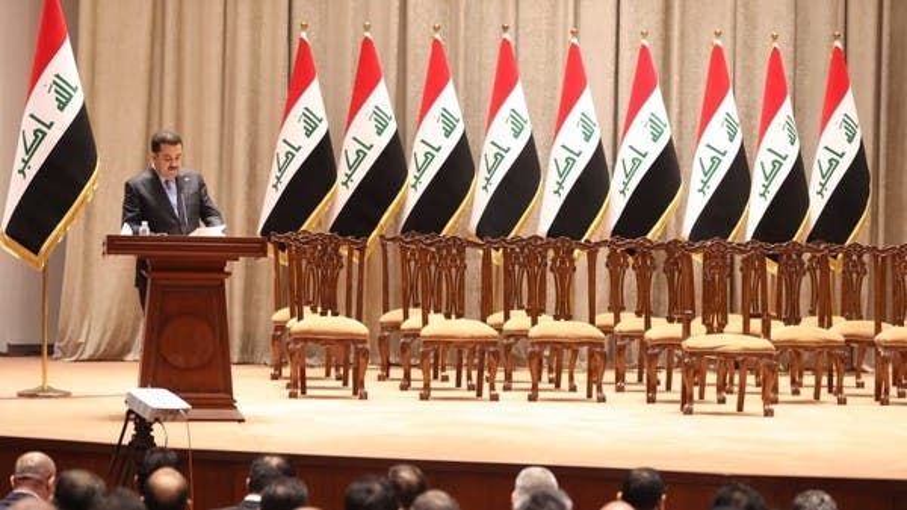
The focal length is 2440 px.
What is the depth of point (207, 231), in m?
11.459
